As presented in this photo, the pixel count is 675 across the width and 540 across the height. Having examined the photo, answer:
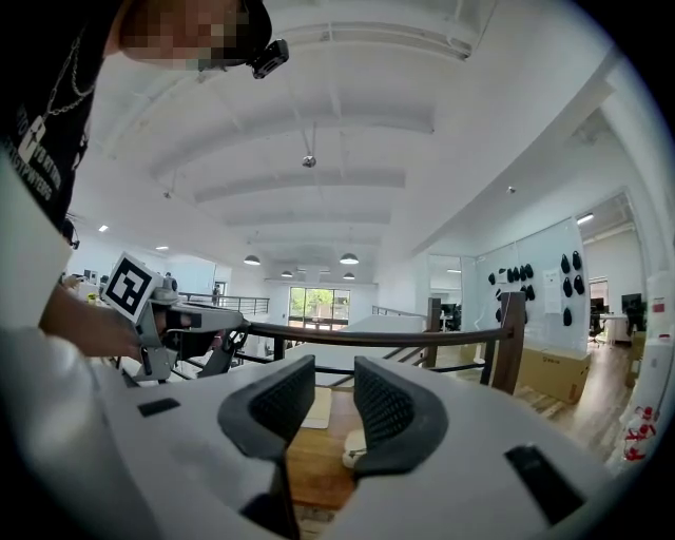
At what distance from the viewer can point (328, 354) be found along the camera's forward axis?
209.0 centimetres

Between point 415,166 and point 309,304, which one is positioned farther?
point 309,304

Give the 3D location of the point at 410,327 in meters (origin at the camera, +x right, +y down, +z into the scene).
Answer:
(1.065, 0.758, 2.146)

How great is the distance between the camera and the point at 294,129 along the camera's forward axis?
1719 millimetres

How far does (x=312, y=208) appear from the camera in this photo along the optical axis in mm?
4071

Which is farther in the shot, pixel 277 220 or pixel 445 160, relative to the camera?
pixel 277 220

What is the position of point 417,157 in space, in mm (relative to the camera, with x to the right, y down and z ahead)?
(1349, -2004, 2182)

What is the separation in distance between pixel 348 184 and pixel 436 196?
1.849 metres

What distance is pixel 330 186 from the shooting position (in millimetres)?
3211

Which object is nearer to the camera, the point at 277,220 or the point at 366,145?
the point at 366,145

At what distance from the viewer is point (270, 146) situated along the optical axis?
2142 mm

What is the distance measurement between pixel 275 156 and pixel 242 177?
108.2cm

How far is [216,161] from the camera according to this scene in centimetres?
228.6

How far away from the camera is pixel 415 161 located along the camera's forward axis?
7.513 feet

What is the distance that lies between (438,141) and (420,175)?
2.276ft

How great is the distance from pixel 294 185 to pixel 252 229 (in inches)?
106.46

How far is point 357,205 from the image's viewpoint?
3.877 m

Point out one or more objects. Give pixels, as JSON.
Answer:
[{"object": "case", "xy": [353, 448]}]
